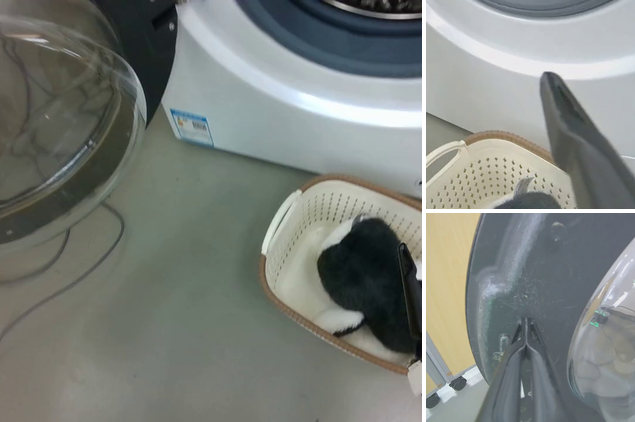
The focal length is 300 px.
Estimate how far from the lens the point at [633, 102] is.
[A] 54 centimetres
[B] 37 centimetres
[B] 37 centimetres
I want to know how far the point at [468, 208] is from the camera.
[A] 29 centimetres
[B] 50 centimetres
[B] 50 centimetres
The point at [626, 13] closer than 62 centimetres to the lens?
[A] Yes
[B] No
[A] Yes
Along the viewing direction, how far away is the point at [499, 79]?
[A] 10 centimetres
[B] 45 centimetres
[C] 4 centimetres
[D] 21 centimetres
[B] 45 centimetres
